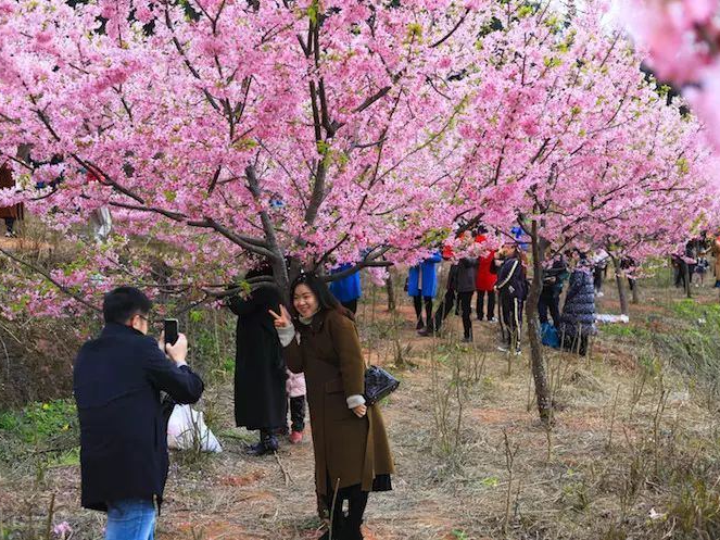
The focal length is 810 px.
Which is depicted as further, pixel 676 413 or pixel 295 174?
pixel 676 413

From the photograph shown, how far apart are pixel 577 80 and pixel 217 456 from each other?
4.06 m

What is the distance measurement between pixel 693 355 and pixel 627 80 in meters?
4.06

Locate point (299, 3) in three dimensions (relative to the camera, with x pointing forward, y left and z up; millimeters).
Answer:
(4443, 333, 1457)

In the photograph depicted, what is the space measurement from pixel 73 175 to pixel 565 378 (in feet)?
18.9

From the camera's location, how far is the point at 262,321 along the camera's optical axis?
607 cm

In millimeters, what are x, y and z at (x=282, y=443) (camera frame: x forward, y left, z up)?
(6617, 629, -1418)

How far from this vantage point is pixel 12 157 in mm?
4920

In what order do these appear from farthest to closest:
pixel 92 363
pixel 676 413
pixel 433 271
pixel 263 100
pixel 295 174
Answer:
1. pixel 433 271
2. pixel 676 413
3. pixel 295 174
4. pixel 263 100
5. pixel 92 363

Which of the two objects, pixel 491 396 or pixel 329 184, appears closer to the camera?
pixel 329 184

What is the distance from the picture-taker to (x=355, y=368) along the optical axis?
427 cm

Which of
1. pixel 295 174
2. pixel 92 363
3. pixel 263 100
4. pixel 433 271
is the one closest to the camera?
pixel 92 363

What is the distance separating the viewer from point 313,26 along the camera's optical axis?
180 inches

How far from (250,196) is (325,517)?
2.10 metres

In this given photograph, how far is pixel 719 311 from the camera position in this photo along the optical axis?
48.7ft

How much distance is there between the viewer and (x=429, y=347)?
1087 centimetres

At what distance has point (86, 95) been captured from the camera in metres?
4.58

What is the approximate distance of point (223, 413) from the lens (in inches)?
289

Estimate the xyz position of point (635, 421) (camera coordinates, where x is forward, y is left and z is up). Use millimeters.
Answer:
(6789, -2287, -1252)

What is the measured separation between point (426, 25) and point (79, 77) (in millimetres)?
2205

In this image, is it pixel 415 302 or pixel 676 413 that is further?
pixel 415 302

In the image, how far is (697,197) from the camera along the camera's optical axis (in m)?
10.3

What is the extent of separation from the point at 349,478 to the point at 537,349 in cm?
319
